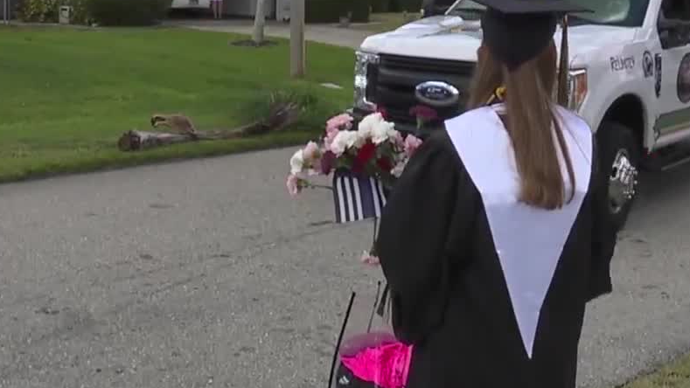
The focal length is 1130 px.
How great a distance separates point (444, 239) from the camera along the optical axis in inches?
103

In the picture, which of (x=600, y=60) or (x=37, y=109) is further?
(x=37, y=109)

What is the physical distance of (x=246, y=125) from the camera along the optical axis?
12.4 metres

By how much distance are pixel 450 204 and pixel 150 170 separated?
8.06 m

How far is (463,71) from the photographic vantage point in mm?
8176

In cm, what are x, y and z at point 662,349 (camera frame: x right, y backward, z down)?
(163, -585, 80)

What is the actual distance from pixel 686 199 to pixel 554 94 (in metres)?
7.66

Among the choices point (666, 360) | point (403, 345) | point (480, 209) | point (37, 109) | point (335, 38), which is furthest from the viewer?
point (335, 38)

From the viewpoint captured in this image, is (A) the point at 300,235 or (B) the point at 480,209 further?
(A) the point at 300,235

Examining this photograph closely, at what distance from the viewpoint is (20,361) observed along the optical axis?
5.37 meters

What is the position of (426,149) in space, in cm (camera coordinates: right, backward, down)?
(19, -265, -10)

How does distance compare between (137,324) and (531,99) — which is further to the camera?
(137,324)

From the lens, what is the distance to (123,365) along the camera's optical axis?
535 cm

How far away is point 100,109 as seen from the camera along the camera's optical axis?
13818 millimetres

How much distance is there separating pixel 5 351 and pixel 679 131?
6.13 m

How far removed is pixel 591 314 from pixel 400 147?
11.1 feet

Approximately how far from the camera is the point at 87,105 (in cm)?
1423

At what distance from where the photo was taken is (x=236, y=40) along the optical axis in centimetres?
2449

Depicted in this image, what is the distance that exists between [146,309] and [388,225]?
12.5 ft

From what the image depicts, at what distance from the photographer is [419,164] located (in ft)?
8.65

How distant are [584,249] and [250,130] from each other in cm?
954

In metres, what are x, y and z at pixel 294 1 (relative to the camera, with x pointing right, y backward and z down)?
(-0.79, -17.62, -3.02)

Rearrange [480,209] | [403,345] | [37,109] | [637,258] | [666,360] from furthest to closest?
[37,109] > [637,258] > [666,360] > [403,345] > [480,209]
